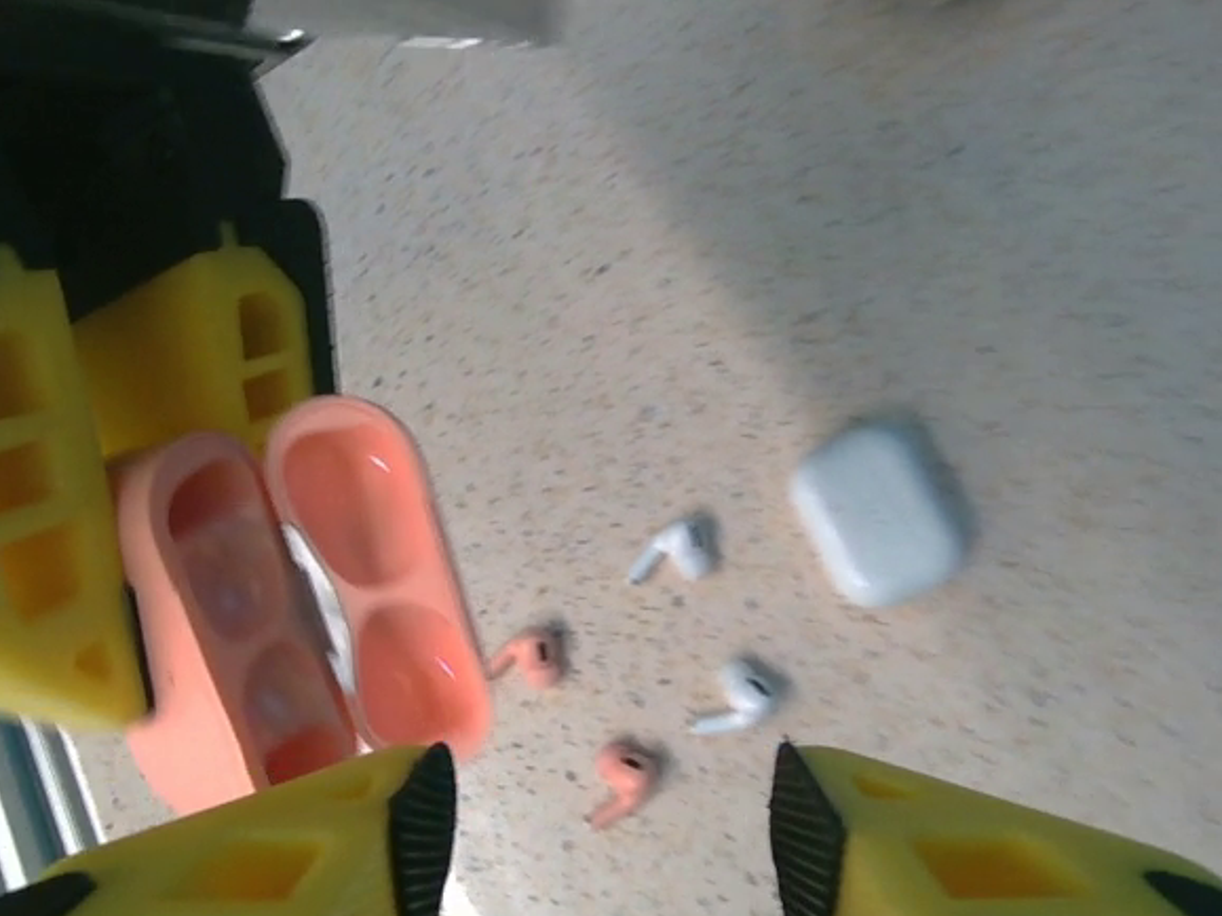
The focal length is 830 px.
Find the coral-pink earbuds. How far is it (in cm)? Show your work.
Location: (532, 653)
Opposite edges: (500, 649), (562, 663)
Size in pixels = √((562 - 500)² + (663 - 649)²) = 64 px
Actual size ≈ 2.5 cm
Depth = focal length · actual size / size in pixels = 830 · 2.5 / 64 = 32.4 cm
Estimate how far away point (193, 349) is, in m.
0.116
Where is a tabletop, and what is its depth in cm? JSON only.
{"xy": [976, 218], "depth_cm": 30.6}
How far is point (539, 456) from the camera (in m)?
0.326
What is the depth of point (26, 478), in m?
0.094
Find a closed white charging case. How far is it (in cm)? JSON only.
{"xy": [881, 509], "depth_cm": 27.4}
